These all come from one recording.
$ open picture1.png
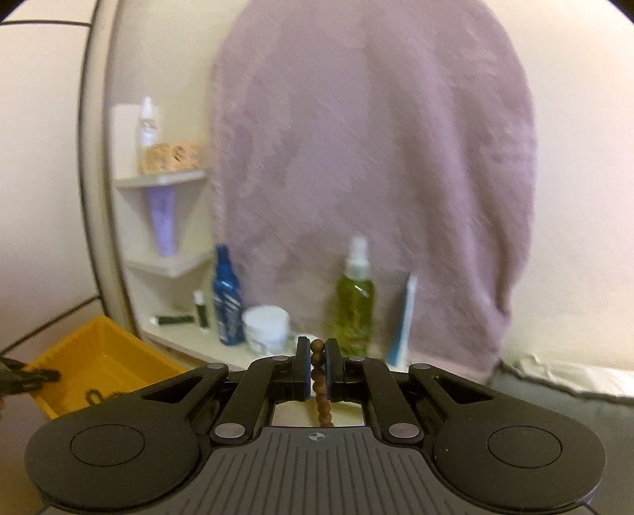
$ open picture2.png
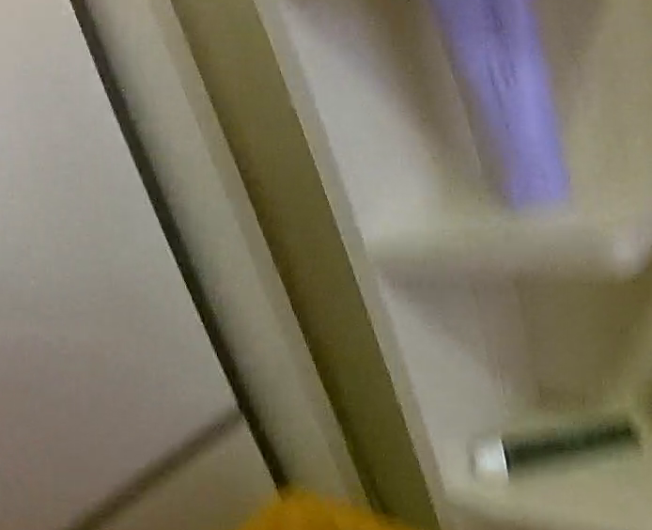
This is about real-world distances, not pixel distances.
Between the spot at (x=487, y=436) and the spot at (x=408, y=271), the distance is 0.12 m.
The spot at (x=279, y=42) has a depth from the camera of 0.29 m.
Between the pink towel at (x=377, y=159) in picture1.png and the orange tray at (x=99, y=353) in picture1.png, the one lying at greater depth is the orange tray.
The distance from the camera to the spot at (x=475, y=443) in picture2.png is 0.35 m.
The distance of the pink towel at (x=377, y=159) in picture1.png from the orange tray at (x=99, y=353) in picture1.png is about 0.56 m.
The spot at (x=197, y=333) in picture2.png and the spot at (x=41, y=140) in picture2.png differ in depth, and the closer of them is the spot at (x=41, y=140) in picture2.png.
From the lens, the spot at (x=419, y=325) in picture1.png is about 0.38 m away.
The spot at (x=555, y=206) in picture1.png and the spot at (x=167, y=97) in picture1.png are 0.63 m apart.
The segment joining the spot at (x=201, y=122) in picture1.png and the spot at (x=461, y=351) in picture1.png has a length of 0.52 m.
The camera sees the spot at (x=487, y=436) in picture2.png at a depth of 0.35 m.
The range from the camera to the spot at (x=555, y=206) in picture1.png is 0.29 m.
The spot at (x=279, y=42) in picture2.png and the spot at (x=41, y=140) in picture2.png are 0.22 m apart.
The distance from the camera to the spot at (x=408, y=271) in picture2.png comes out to 0.29 m.
